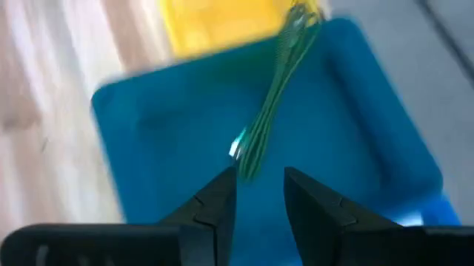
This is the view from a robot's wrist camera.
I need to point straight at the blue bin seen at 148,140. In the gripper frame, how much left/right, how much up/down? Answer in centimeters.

In gripper coordinates, pointing the fingers straight at the blue bin seen at 148,140 calls for a shift of 10.3 centimeters to the left and 3.8 centimeters down.

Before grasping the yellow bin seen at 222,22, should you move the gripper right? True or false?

false

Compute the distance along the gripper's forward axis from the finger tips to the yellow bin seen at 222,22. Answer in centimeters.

21.9 centimeters ahead.

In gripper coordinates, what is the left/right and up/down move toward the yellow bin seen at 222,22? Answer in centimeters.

Move 2.9 centimeters to the left and 8.0 centimeters up.

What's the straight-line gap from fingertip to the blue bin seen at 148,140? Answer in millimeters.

Looks like 174 millimeters.

